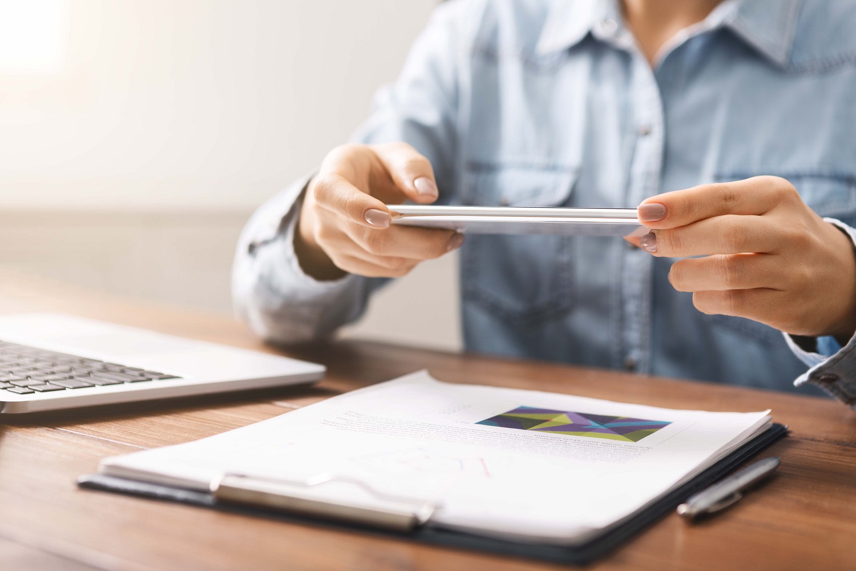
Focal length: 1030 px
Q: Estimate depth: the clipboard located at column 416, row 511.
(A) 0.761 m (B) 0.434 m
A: (B) 0.434 m
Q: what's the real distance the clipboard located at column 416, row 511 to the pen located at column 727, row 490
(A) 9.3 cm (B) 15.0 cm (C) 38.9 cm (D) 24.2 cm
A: (B) 15.0 cm
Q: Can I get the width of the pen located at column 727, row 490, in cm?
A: 1.1 cm.
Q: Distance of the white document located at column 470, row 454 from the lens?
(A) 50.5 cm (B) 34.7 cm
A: (A) 50.5 cm
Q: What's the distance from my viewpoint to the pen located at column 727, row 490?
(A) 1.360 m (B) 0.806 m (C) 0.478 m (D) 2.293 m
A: (C) 0.478 m
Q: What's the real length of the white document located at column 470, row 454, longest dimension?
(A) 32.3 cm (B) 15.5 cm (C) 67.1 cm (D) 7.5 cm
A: (A) 32.3 cm
